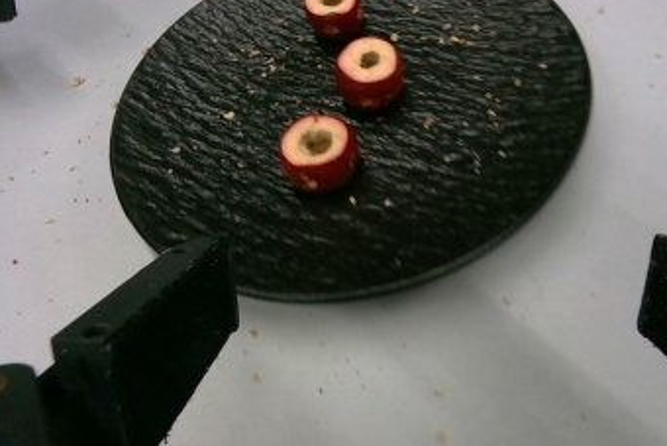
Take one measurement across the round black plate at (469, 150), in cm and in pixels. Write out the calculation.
Actual size ≈ 19.4 cm
Edges: (112, 137), (581, 137)
Size in pixels = 581 - 112 = 469 px
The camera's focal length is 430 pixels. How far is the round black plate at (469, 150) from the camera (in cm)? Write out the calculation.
Depth = focal length · actual size / size in pixels = 430 · 19.4 / 469 = 17.8 cm
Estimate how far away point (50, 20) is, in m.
0.280
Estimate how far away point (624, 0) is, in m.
0.225
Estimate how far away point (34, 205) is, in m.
0.199
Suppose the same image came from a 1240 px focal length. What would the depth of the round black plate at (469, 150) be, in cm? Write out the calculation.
Depth = focal length · actual size / size in pixels = 1240 · 19.4 / 469 = 51.3 cm
